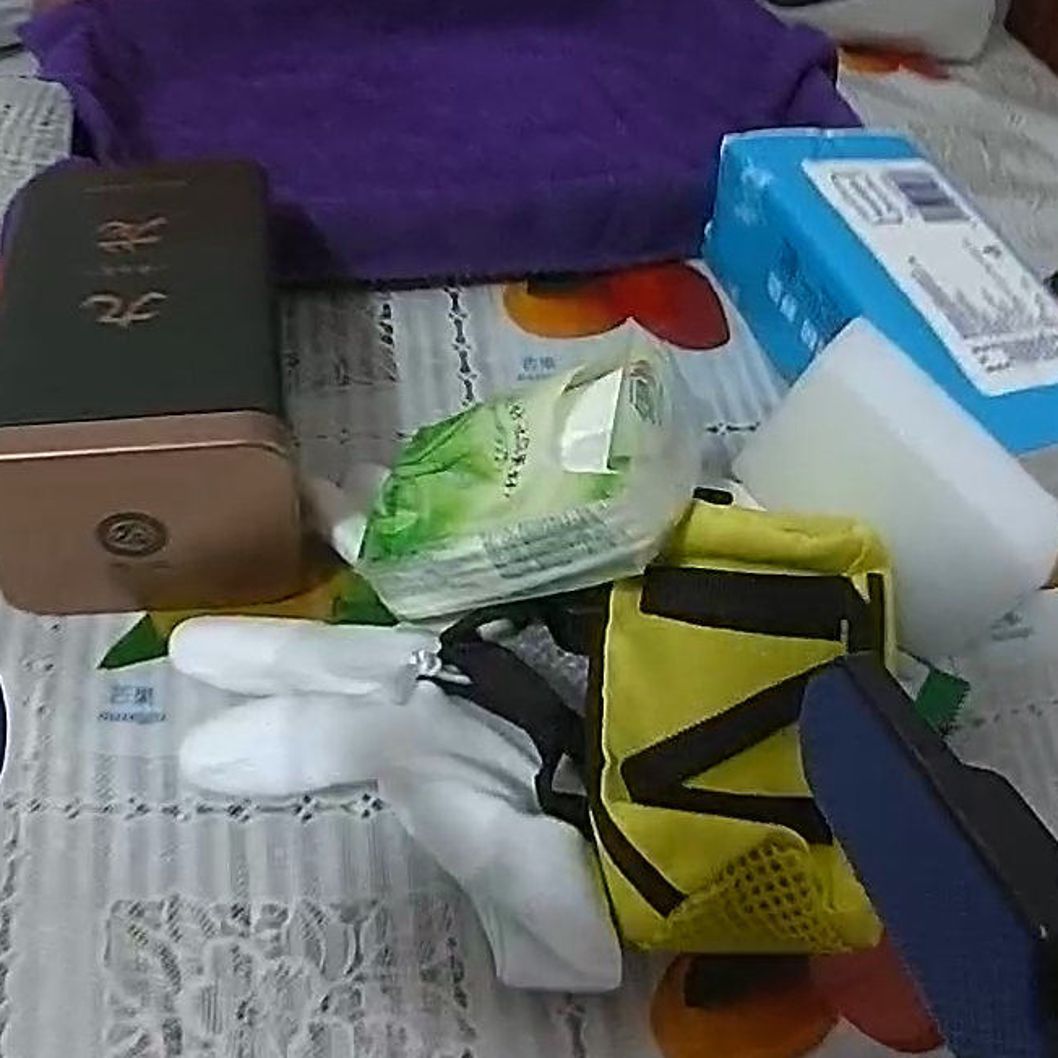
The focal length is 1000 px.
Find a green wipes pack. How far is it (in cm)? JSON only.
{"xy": [523, 495], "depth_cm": 20.9}
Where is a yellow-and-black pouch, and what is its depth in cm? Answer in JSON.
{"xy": [726, 763], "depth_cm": 19.8}
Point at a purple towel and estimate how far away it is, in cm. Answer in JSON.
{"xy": [453, 112], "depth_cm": 44.1}
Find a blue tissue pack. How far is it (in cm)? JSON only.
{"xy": [914, 275], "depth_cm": 28.2}
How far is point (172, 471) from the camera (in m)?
0.22
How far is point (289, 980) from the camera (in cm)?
18.5
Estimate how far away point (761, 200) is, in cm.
32.0
